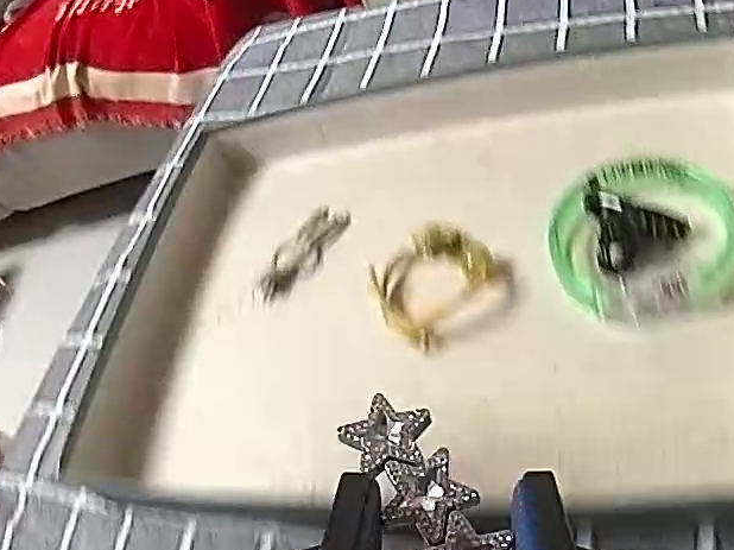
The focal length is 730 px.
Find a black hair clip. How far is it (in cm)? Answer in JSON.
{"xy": [628, 229], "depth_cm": 27.1}
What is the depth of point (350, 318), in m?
0.308
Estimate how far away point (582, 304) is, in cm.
27.2
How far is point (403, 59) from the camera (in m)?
0.421
